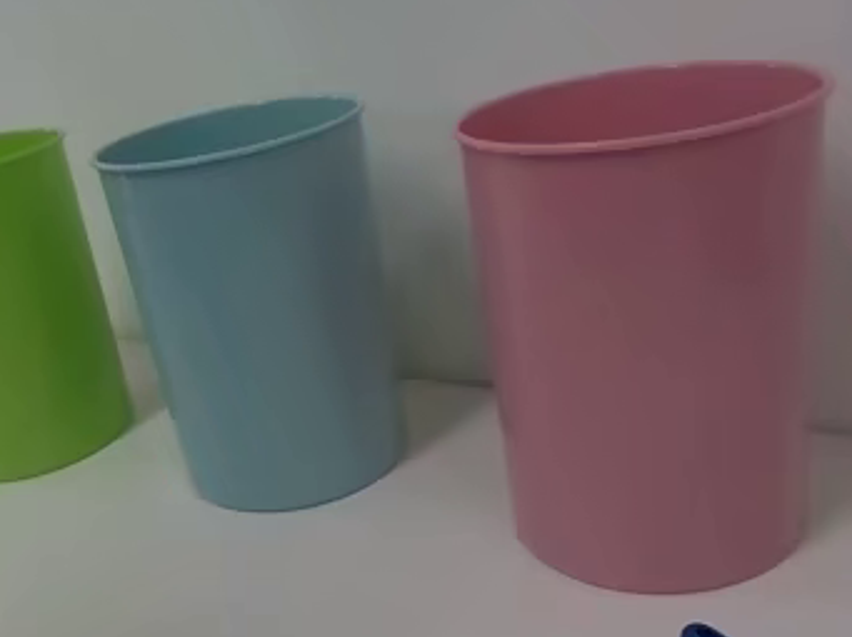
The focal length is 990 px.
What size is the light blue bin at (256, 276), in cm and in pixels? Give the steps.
True size ≈ 26.7 cm
Edge pixels: (225, 109), (279, 508)
Size in the image = √((279 − 225)² + (508 − 109)²) = 403 px
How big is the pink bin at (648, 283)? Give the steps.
True size ≈ 26.7 cm
Edge pixels: (644, 68), (644, 590)
Size in the image = 590 − 68 = 522 px
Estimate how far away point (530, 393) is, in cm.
46.9
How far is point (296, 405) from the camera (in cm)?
57.4
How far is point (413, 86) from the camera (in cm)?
64.7
